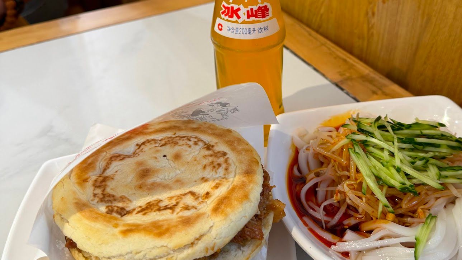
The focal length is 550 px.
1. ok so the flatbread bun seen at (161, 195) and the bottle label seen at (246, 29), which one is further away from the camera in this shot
Looks like the bottle label.
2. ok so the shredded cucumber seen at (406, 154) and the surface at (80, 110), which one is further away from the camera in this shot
Looks like the surface at (80, 110).
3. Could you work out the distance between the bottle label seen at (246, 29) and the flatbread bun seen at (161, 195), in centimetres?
They're about 13.7 centimetres apart.
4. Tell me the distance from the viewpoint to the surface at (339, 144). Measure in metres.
The depth is 0.375 metres.
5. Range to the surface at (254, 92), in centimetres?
35.6 centimetres or so.
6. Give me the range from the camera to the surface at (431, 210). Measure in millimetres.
Roughly 344 millimetres.
